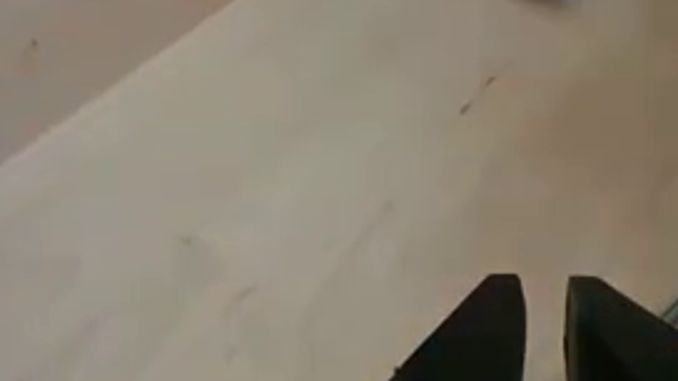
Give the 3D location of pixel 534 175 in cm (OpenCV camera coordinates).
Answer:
(6.1, -0.5, 24.7)

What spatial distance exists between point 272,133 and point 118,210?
0.047m

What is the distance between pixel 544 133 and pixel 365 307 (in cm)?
8.5

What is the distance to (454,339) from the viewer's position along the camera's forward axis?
83 millimetres

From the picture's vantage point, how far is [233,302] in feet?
0.698

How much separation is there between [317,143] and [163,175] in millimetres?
44

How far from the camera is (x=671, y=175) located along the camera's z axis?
257mm

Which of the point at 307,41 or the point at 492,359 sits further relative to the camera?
the point at 307,41

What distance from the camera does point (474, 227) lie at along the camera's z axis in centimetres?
23.5

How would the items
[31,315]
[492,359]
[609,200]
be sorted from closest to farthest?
[492,359]
[31,315]
[609,200]

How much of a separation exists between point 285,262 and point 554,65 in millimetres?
117

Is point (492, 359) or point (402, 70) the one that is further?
point (402, 70)

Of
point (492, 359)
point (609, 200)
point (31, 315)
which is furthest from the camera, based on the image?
point (609, 200)

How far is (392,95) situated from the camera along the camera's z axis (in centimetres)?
25.0

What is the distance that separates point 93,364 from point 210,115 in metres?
0.075

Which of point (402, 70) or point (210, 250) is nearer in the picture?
point (210, 250)

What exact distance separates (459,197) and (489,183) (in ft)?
0.038

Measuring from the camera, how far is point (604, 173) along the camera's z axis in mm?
252

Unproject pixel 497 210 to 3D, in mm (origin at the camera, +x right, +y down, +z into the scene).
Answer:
(48, 6, 239)

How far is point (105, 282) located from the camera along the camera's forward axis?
0.210 metres

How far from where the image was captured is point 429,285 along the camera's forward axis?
0.738 feet

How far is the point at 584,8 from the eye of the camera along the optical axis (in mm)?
283

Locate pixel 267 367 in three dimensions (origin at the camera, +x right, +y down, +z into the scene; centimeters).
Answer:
(-1.7, 4.4, 20.7)
